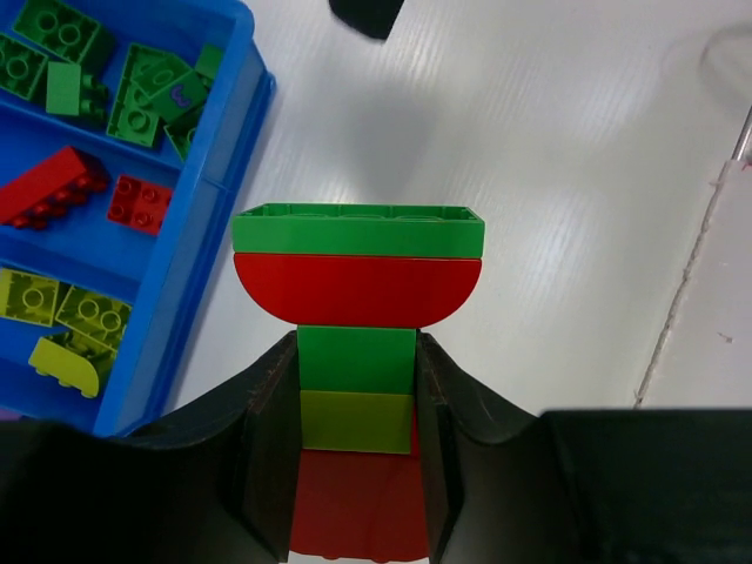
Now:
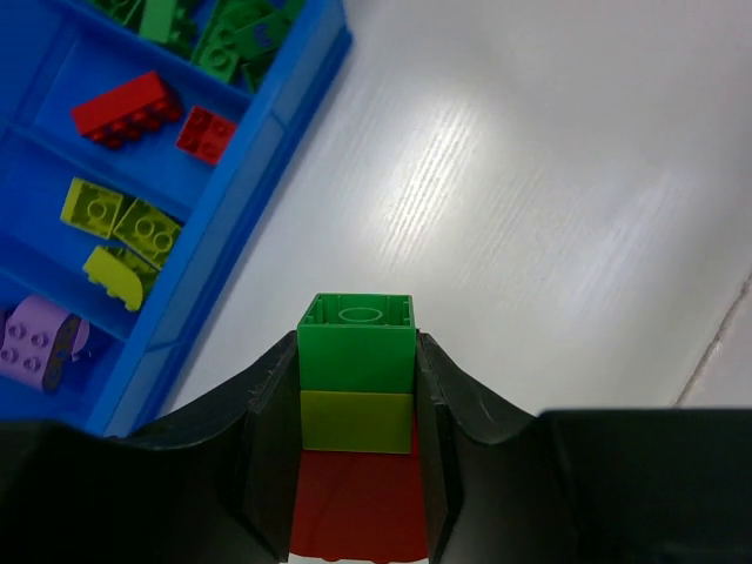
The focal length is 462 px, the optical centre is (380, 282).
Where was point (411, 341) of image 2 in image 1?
on the gripper
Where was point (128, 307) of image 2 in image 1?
[85, 394]
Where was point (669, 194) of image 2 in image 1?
[605, 195]
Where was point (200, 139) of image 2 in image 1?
[131, 209]
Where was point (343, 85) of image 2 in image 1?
[273, 130]
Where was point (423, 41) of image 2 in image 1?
[347, 76]
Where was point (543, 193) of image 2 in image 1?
[487, 211]
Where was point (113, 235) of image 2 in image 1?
[56, 322]
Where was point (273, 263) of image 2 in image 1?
[230, 322]
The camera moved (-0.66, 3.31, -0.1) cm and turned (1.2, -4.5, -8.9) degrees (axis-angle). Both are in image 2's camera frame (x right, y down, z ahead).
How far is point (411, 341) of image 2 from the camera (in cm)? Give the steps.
Same point in image 1: it moves with the camera, so can't triangulate
Estimated depth ~ 12.3 cm
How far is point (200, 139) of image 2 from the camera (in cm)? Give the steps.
Same point in image 1: (131, 209)
Lens distortion: small
Corrected for the turn = (131, 209) rotated by (-1.2, 4.5, 8.9) degrees = (189, 188)
Shift in y = 188 - 139 = 49 px
Pixels from centre = 188 - 282 = -94 px
Depth = (focal length * move down - pixels from centre * move ahead) / shift = (462 * 3.31 - (-94) * (-0.1)) / 49 = (1529.22 - 9.4) / 49 = 1519.82 / 49 = 31.0 cm
